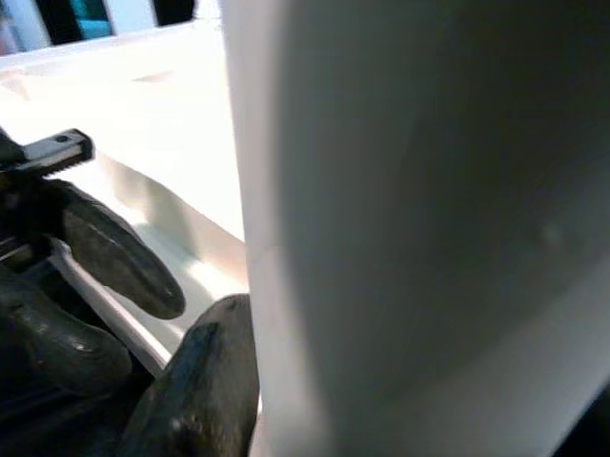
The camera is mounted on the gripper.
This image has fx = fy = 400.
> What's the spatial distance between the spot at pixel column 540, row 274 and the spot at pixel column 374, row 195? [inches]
1.1
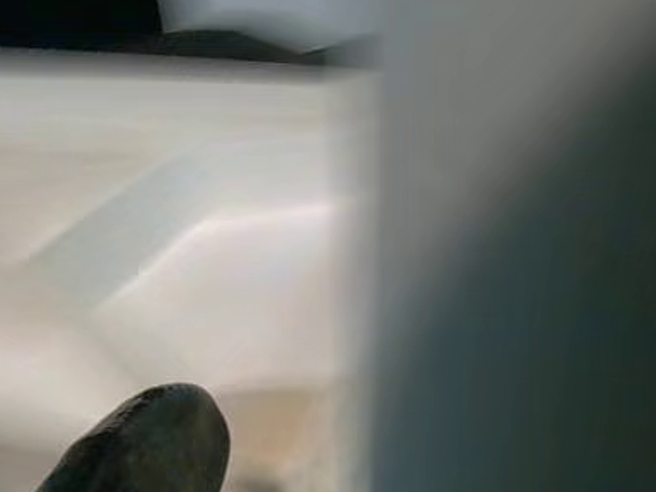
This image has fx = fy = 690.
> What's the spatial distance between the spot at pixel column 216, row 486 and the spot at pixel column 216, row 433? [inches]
0.3
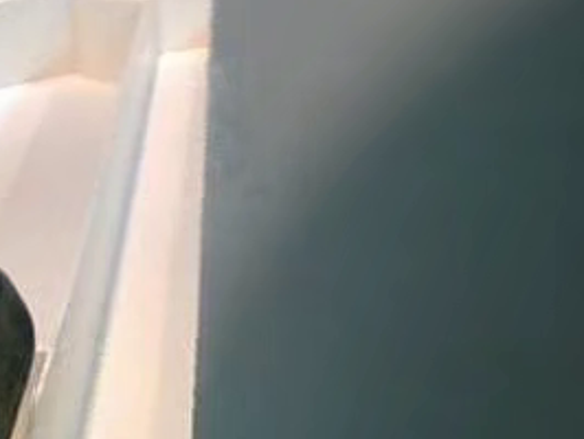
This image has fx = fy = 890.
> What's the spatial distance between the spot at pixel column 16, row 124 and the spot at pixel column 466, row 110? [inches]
6.5
